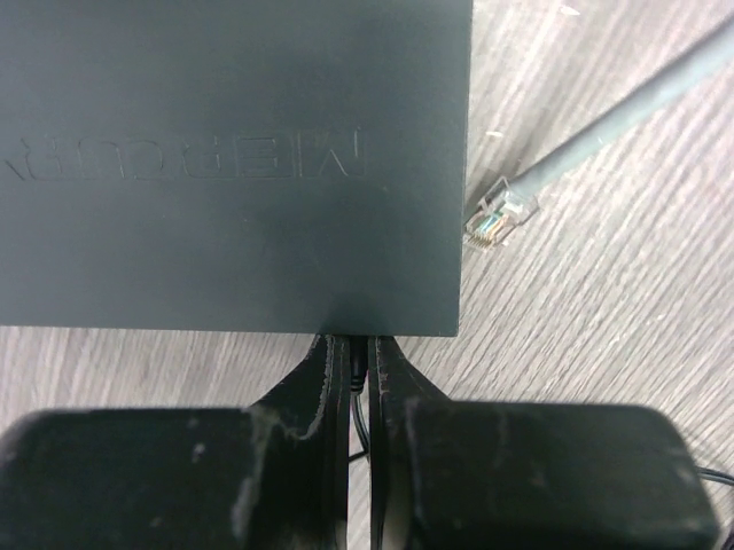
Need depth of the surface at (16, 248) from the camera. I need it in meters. 0.124
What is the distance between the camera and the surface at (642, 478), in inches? 1.2
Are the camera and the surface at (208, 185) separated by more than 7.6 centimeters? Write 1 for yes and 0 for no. 1
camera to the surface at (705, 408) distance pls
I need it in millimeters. 149
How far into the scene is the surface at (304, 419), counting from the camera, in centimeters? 7.2
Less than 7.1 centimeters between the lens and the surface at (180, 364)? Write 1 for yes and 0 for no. 0
